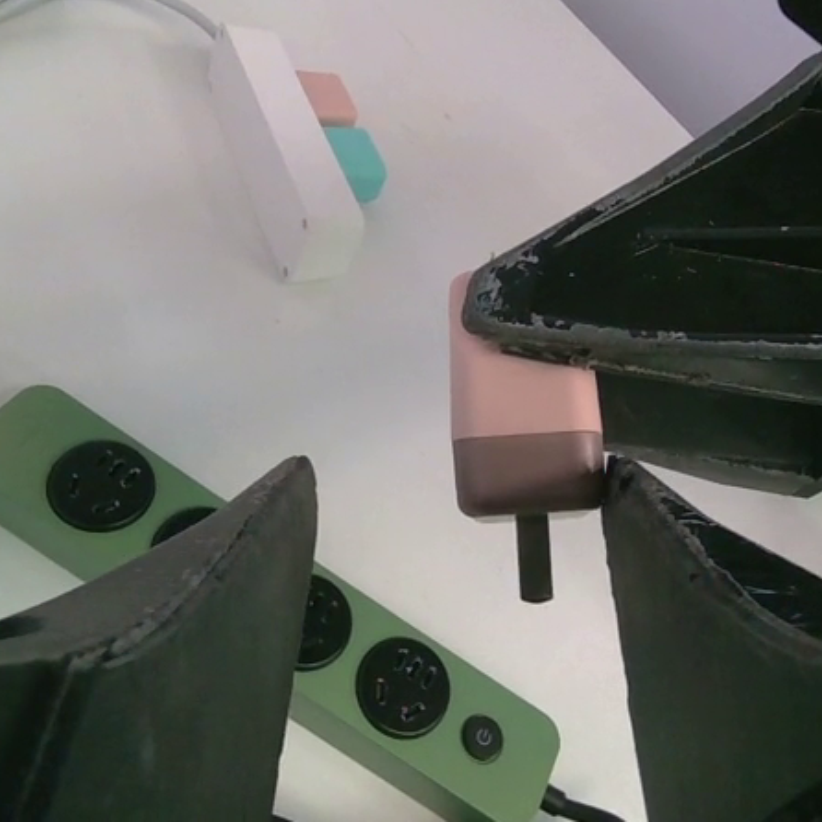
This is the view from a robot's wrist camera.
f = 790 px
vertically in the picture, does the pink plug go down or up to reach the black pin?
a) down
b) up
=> a
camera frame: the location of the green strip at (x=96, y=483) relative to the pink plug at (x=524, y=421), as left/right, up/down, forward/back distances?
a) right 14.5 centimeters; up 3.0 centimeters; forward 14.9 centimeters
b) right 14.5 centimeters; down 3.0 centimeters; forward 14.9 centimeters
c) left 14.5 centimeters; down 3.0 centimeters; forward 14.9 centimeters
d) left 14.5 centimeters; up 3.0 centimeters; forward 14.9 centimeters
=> c
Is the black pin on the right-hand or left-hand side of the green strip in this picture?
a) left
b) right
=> b
